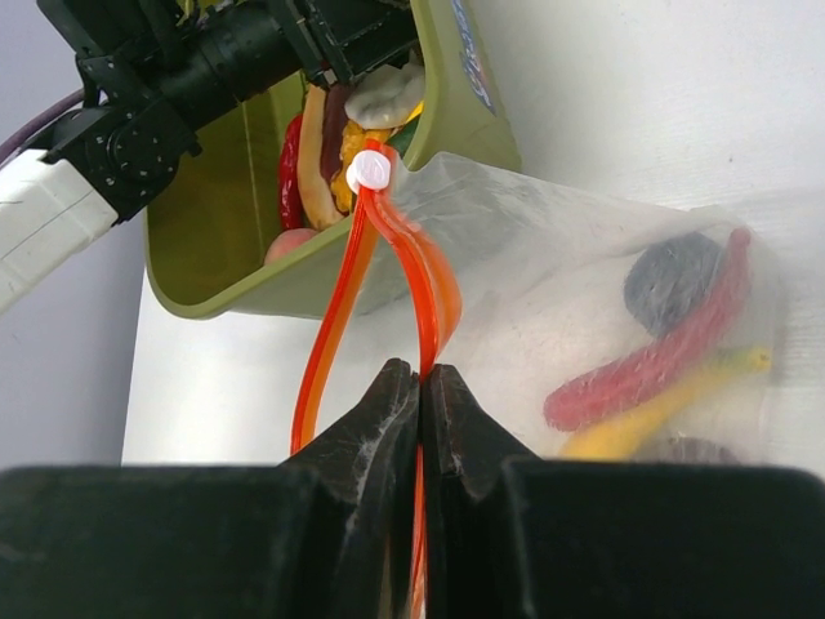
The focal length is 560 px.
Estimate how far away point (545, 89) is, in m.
0.44
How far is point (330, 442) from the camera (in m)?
0.09
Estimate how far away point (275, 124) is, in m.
0.59
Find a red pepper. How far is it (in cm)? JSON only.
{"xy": [614, 387], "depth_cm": 36.1}
